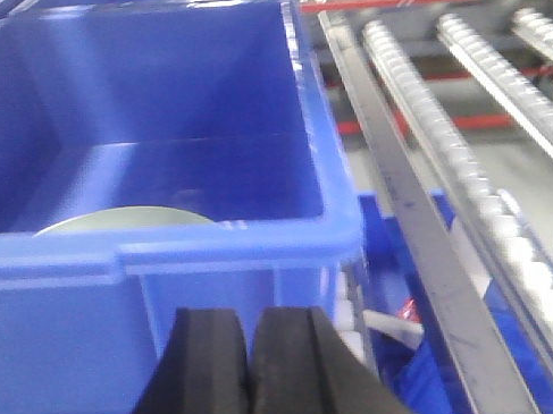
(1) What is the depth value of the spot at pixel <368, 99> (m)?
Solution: 0.772m
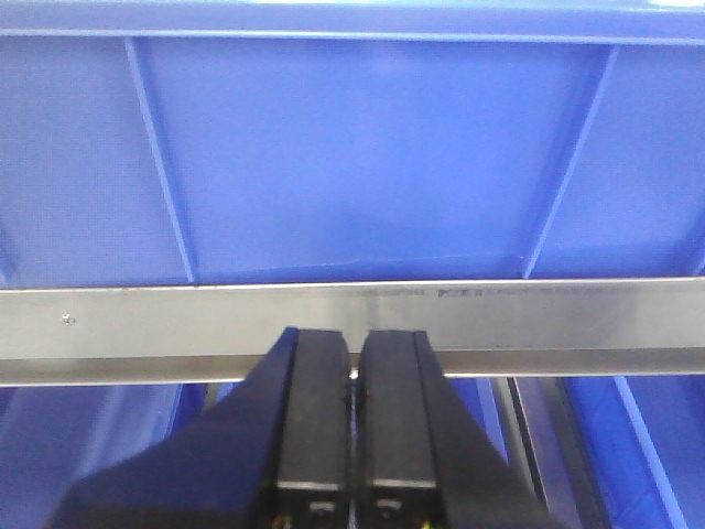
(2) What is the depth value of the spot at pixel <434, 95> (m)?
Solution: 0.230m
